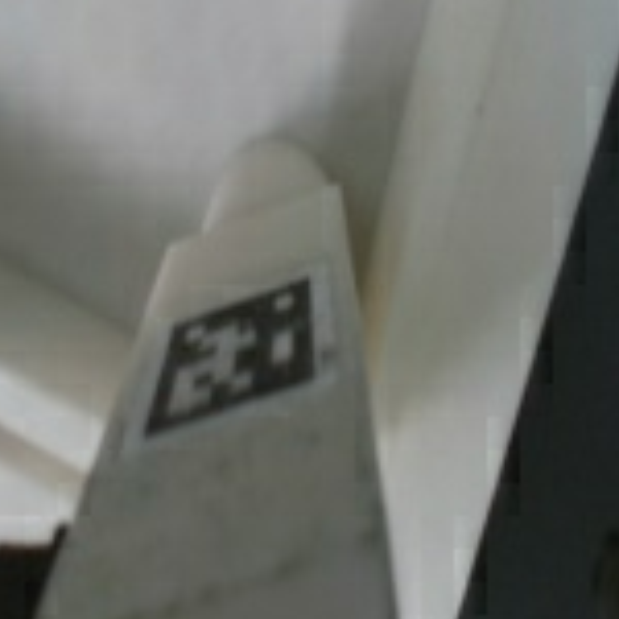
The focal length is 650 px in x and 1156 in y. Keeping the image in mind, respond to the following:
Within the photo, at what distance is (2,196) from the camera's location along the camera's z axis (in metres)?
0.137

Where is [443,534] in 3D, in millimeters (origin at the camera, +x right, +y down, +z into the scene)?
(25, 24, 126)

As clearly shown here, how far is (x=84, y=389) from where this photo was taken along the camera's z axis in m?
0.123

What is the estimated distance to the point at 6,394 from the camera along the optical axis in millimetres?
117

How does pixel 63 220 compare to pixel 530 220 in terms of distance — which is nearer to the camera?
pixel 530 220

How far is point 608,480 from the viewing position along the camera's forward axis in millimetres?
157

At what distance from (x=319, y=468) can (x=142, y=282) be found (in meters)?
0.090

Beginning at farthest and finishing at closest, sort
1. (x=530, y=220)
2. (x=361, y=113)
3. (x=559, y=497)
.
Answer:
(x=559, y=497) → (x=361, y=113) → (x=530, y=220)

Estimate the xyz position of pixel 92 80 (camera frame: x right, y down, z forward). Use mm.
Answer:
(-45, -27, 133)

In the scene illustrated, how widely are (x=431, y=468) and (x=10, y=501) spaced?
3.08 inches

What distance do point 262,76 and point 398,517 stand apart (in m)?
0.057

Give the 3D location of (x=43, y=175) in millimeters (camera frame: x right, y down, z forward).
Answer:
(-56, -16, 136)

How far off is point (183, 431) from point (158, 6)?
8.4 cm

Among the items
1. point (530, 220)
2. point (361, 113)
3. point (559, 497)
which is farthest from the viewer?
point (559, 497)

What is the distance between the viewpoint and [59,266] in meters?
0.140

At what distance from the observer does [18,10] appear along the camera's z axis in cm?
13.0

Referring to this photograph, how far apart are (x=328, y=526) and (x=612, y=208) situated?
0.114 m

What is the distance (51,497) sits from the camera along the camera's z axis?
0.401 feet

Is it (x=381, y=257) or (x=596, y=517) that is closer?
(x=381, y=257)

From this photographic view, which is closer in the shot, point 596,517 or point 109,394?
point 109,394

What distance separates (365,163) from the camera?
139 millimetres

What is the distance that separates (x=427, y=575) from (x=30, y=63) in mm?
98

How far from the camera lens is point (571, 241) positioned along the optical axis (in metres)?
0.146
